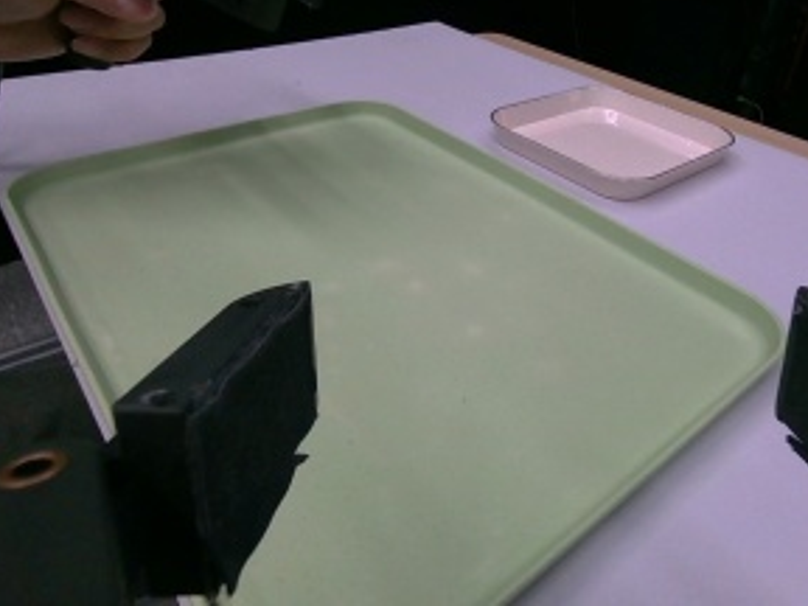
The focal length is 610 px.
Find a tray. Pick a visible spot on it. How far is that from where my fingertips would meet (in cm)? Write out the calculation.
Where the fingertips would meet: pixel (534, 315), depth ≈ 11.2 cm
Tray: pixel (610, 138), depth ≈ 49.6 cm
Forward = object depth − fingertip depth = 49.6 − 11.2 = 38.4 cm
Right of the fingertips ≈ 9.2 cm
Down from the fingertips ≈ -11.6 cm
Straight-line distance = √(forward² + right² + down²) = √(38.4² + 9.2² + (-11.6)²) = 41.2 cm
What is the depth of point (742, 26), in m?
1.893
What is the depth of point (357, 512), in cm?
21.1
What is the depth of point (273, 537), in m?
0.202
